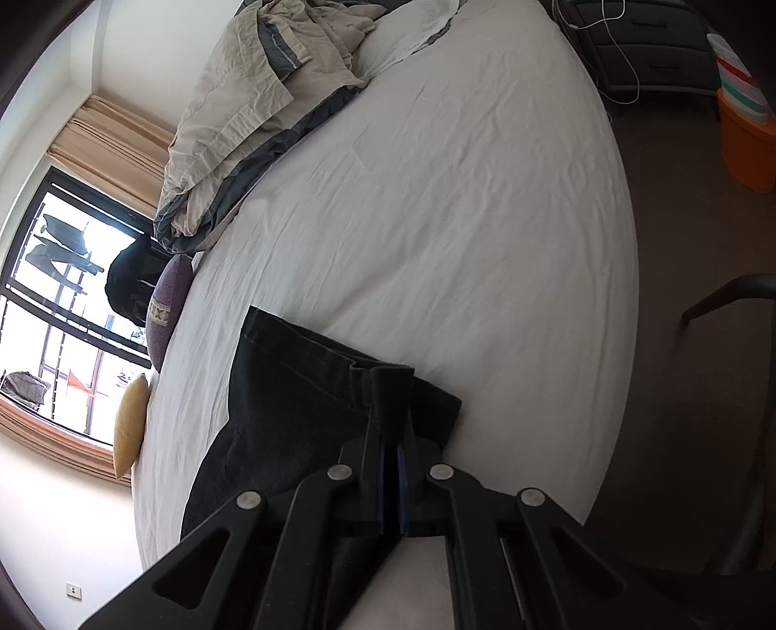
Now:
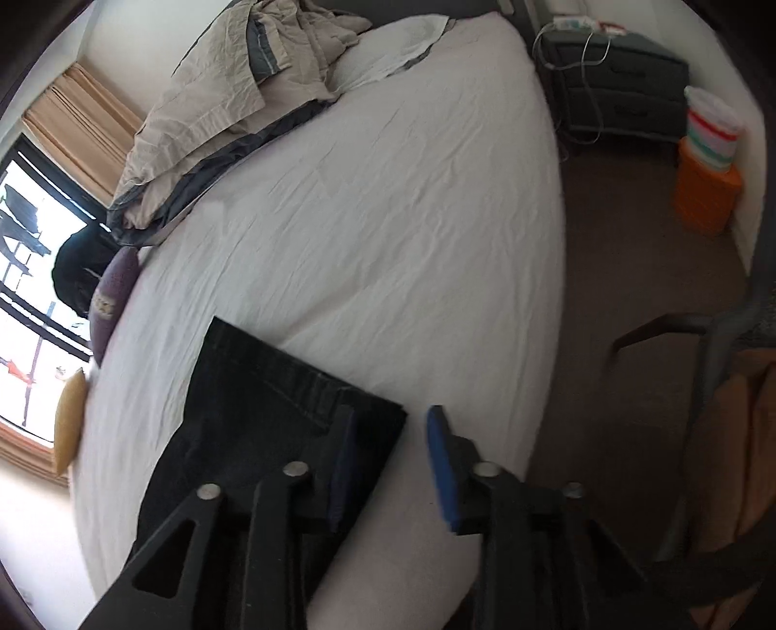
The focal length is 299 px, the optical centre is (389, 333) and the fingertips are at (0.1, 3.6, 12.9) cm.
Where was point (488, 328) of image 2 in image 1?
[560, 289]
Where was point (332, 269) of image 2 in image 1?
[377, 243]
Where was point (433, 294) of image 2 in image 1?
[491, 255]
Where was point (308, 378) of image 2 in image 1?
[343, 367]
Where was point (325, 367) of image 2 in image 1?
[374, 351]
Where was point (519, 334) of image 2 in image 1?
[596, 292]
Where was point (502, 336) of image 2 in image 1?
[578, 297]
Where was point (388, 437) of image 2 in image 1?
[443, 428]
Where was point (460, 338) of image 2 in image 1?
[528, 302]
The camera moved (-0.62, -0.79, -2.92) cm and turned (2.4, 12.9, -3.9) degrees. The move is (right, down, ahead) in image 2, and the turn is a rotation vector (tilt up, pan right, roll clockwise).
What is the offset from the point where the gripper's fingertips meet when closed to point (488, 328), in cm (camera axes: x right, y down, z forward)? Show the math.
Same point in image 1: (560, 289)
Lens distortion: too large to triangulate
Depth ≈ 16.2 cm
Right of the camera ≈ 5.5 cm
Down from the camera ≈ -0.2 cm
Offset = (right, down, depth) − fingertips = (5.5, -0.2, 16.2) − (0.1, 3.6, 12.9) = (5.4, -3.8, 3.3) cm
Between the fingers? no
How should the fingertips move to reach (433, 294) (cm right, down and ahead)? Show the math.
Same point in image 1: (491, 255)
Lens distortion: too large to triangulate
Depth ≈ 18.9 cm
Right of the camera = (x − centre x) × depth ÷ focal length = (433 − 389) × 18.9 ÷ 299 = 2.8 cm
Down from the camera = (y − centre y) × depth ÷ focal length = (294 − 333) × 18.9 ÷ 299 = -2.5 cm
Offset = (right, down, depth) − fingertips = (2.8, -2.5, 18.9) − (0.1, 3.6, 12.9) = (2.7, -6.1, 6.0) cm
Between the fingers? no
